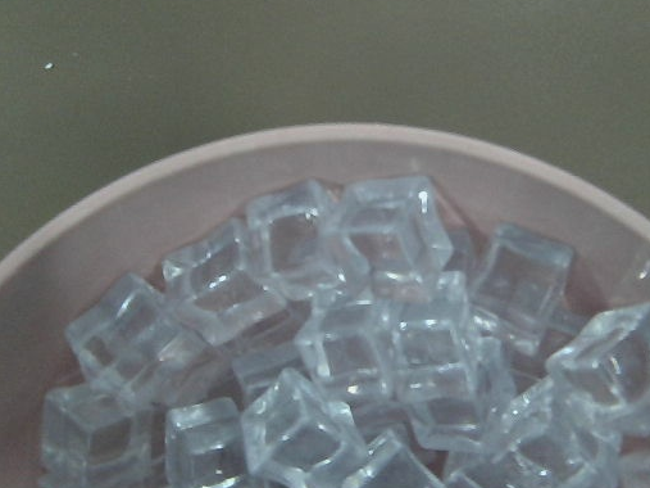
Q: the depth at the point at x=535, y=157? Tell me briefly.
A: The point at x=535, y=157 is at a depth of 218mm.
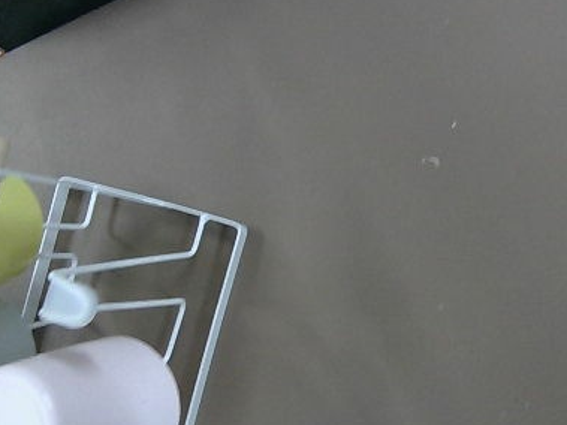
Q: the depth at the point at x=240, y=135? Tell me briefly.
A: The point at x=240, y=135 is at a depth of 452mm.
